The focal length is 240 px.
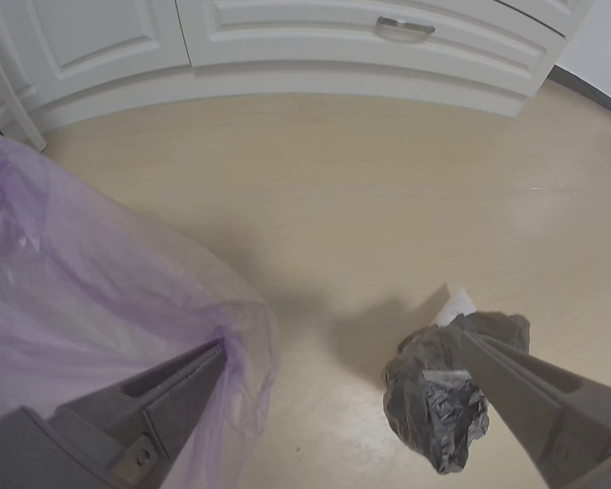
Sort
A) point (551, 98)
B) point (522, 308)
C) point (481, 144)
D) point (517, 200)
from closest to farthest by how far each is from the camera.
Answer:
point (522, 308), point (517, 200), point (481, 144), point (551, 98)

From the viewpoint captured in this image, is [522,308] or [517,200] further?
[517,200]

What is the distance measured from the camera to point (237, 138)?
1.291 ft

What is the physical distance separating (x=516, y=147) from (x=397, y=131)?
31.2 centimetres

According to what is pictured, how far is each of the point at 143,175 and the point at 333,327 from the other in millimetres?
385

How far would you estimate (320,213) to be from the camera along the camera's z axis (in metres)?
0.320

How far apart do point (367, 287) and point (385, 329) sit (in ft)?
0.174

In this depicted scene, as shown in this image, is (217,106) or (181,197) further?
(217,106)

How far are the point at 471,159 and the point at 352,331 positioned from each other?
1.267 ft

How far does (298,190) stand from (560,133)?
0.853 m

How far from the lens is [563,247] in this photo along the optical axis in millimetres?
278

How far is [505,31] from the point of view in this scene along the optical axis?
24.6 cm

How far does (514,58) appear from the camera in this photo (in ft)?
0.951

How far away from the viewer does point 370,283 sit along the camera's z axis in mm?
276

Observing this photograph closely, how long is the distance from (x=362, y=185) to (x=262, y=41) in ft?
1.043

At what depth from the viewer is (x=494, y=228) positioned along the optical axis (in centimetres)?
30.0

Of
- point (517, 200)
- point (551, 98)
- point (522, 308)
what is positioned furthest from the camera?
point (551, 98)

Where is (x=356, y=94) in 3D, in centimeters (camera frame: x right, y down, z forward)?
(10.2, -32.4, 44.7)

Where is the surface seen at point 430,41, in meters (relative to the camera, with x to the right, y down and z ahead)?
(0.218, -0.376, 0.307)

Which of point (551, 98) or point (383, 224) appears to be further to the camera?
point (551, 98)

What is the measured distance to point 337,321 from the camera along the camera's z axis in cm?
25.8

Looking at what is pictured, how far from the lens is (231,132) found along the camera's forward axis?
40.1 centimetres

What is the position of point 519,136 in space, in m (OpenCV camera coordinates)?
(0.528, -0.264, 0.410)
